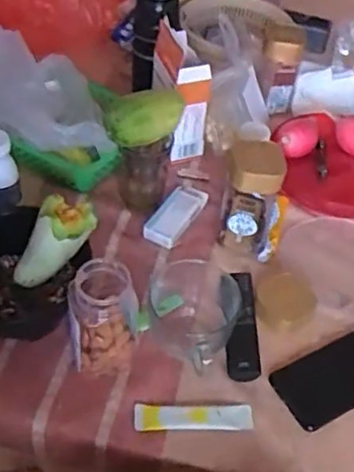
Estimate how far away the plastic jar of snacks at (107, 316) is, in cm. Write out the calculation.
Opposite edges: (100, 257), (106, 373)
Actual size ~ 12.0 cm
Size in pixels = sqrt((106 - 100)**2 + (373 - 257)**2) = 116 px
Focal length ~ 590 px
Distance from the camera = focal length * actual size / size in pixels = 590 * 12.0 / 116 = 61.0 cm
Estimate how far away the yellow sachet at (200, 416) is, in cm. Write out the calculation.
Opposite edges: (133, 418), (253, 418)
Actual size ~ 12.6 cm
Size in pixels = 253 - 133 = 120 px
Distance from the camera = focal length * actual size / size in pixels = 590 * 12.6 / 120 = 62.0 cm
